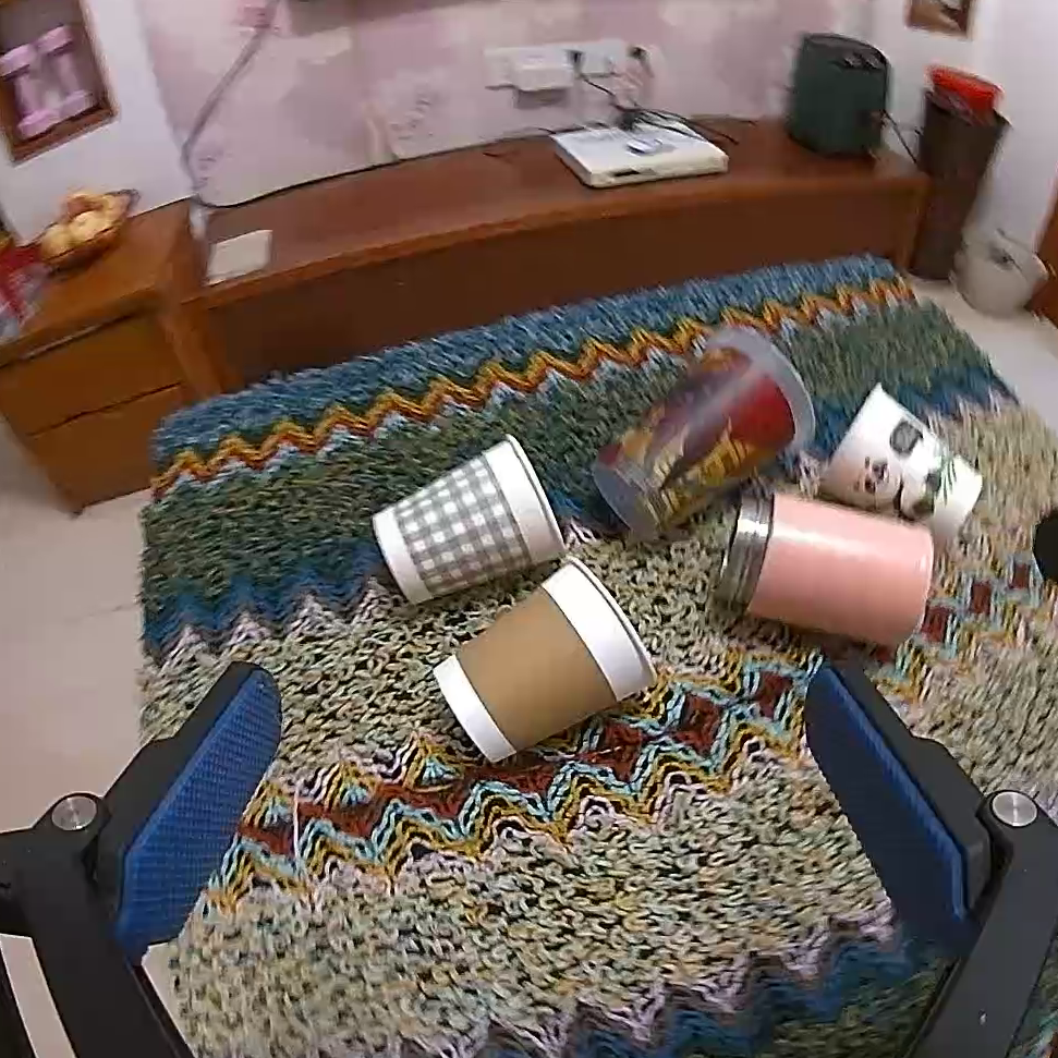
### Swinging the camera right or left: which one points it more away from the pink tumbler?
Left

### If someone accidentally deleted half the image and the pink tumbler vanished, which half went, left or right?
Right

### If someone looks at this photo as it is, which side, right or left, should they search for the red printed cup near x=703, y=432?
Right

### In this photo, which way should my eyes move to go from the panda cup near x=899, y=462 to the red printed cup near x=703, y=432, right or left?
Left

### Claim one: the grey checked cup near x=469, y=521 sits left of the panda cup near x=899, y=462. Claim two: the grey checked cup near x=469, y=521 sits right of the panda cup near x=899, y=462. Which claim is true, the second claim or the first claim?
The first claim

